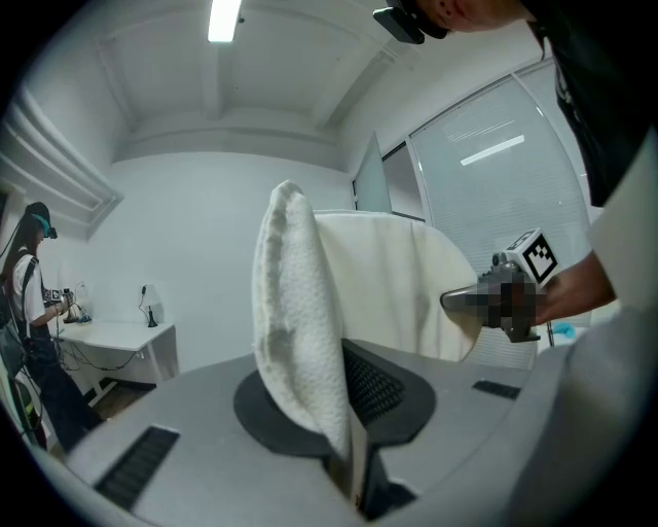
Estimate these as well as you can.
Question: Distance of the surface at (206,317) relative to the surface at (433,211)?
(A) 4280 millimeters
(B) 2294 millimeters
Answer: (B)

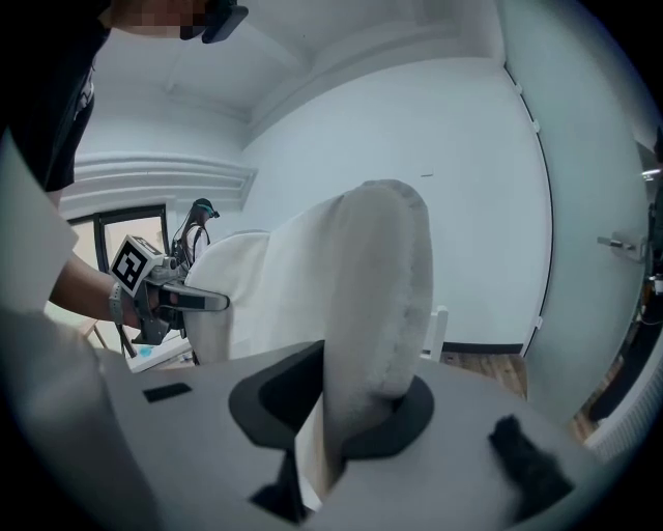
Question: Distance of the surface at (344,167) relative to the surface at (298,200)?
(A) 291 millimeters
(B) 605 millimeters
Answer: (B)

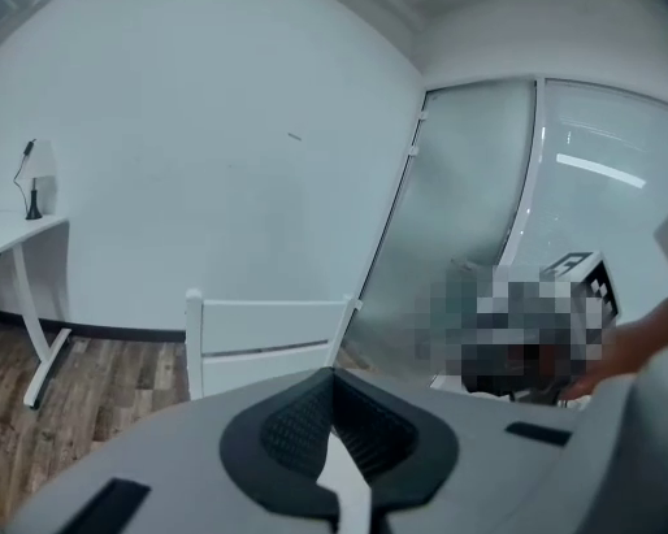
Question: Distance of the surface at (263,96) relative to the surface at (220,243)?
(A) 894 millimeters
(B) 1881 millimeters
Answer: (A)

